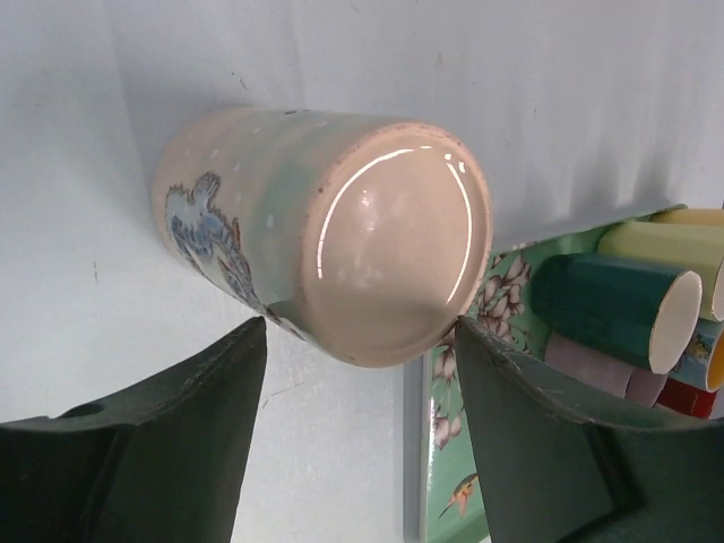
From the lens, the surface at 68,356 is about 8 inches away.
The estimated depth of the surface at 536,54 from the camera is 13 inches.
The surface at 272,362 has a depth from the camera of 11 inches.
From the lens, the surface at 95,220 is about 8 inches away.
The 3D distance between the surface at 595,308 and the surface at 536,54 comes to 8 inches.
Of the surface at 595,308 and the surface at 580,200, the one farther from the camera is the surface at 580,200.
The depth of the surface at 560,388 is 3 inches.
